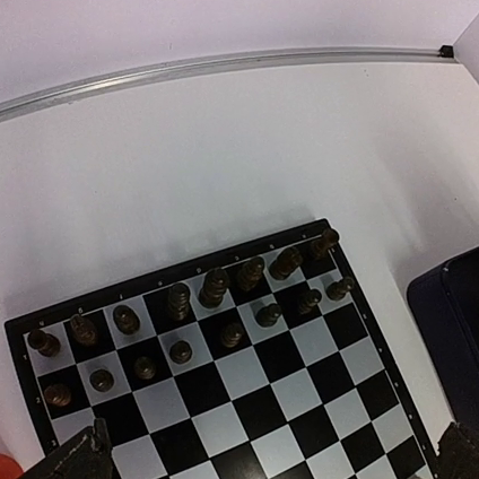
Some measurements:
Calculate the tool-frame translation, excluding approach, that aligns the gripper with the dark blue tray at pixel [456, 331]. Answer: 157 mm right, then 100 mm down
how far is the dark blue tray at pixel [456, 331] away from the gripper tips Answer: about 262 mm
